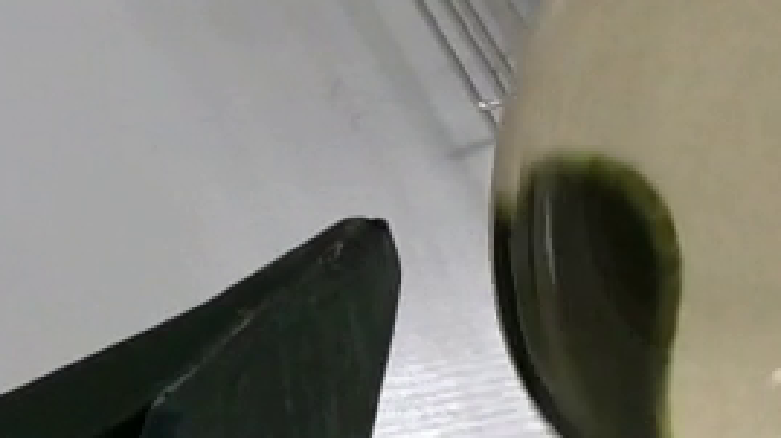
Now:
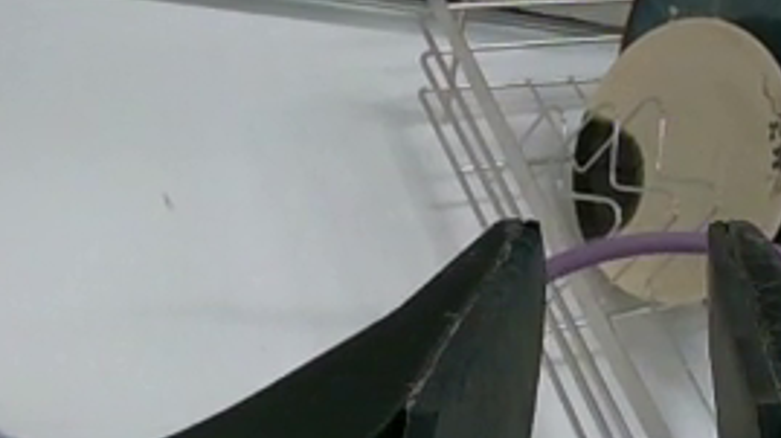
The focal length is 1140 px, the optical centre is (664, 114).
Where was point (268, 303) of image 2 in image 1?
[146, 101]
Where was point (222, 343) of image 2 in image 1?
[95, 160]
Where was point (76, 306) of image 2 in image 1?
out of view
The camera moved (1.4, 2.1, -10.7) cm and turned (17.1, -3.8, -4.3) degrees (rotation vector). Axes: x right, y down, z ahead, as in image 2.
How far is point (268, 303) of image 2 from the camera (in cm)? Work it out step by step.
Same point in image 1: (146, 101)
Lens distortion: small
Without the rotation = (146, 101) rotated by (-17.1, 3.8, 4.3) degrees = (208, 408)
Disparity in y = 408 − 303 = 105 px
Pixels from centre = 408 − 114 = 294 px
Depth = (focal length × move down − pixels from centre × move ahead) ÷ disparity = (1140 × 2.1 − 294 × (-10.7)) ÷ 105 = (2394 − (-3145.8)) ÷ 105 = 5539.8 ÷ 105 = 52.8 cm
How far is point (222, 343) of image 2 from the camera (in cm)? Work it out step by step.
Same point in image 1: (95, 160)
Lens distortion: small
Without the rotation = (95, 160) rotated by (-17.1, 3.8, 4.3) degrees = (145, 466)
Disparity in y = 466 − 343 = 123 px
Pixels from centre = 466 − 114 = 352 px
Depth = (focal length × move down − pixels from centre × move ahead) ÷ disparity = (1140 × 2.1 − 352 × (-10.7)) ÷ 123 = (2394 − (-3766.4)) ÷ 123 = 6160.4 ÷ 123 = 50.1 cm
